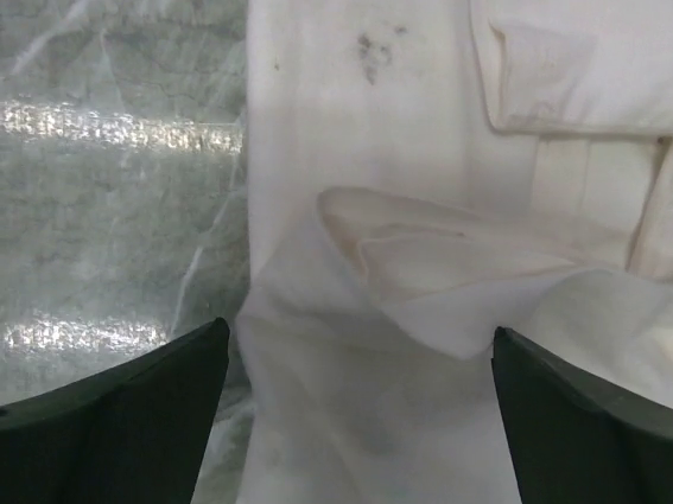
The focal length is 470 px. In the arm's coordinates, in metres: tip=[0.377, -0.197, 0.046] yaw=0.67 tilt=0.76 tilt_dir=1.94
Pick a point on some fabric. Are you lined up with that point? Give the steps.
Fabric: pixel (472, 161)
Going straight down, the gripper lands at: (352, 327)
Gap right in the image ≈ 0.052 m
Gap up in the image ≈ 0.059 m
Image right, in the arm's axes = (cos(yaw), sin(yaw)) = (cos(0.67), sin(0.67)) = (0.784, 0.621)
Image up, in the arm's axes = (-sin(yaw), cos(yaw)) = (-0.621, 0.784)
Move = gap right × image right + gap up × image up = 0.052 × (0.784, 0.621) + 0.059 × (-0.621, 0.784) = (0.004, 0.079) m
Target = tip + move = (0.377, -0.197) + (0.004, 0.079) = (0.381, -0.118) m
Length of the move = √(0.004² + 0.079²) = 0.079 m
Lined up (within 0.02 m)? 0.079 ≥ 0.02, so no
